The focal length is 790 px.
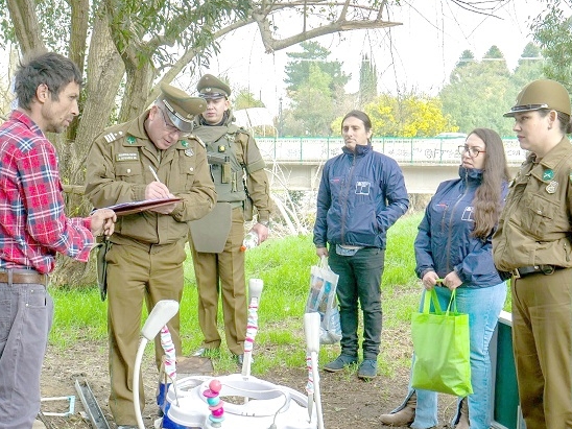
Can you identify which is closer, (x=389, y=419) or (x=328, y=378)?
(x=389, y=419)

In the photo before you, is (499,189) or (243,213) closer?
(499,189)

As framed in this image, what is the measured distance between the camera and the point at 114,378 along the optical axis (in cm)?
475

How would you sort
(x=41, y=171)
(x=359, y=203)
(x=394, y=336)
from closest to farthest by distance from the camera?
(x=41, y=171) < (x=359, y=203) < (x=394, y=336)

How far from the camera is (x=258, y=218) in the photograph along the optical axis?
6803 mm

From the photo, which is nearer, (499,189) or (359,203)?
(499,189)

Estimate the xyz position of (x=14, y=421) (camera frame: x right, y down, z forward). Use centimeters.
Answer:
(-115, 88, 326)

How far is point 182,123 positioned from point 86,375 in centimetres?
254

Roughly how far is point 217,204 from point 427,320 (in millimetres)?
2329

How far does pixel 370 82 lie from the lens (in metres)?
4.98

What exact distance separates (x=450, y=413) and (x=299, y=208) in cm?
1802

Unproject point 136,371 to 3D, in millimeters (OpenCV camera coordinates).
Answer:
(-653, 682, 3382)

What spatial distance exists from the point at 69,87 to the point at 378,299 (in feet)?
11.8

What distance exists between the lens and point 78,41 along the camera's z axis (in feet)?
29.3

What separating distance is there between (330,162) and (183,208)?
6.43ft

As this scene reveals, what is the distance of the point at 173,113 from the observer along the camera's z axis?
4.68 m

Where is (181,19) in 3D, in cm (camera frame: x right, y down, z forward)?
(-69, -127, 515)

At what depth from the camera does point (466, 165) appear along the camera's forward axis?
4.95m

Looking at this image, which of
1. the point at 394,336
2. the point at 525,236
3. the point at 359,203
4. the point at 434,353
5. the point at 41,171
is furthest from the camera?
the point at 394,336

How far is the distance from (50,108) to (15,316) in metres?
0.89

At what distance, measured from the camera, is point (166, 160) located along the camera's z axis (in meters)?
4.96

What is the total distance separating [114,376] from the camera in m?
4.75

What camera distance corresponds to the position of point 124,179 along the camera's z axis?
4835 mm
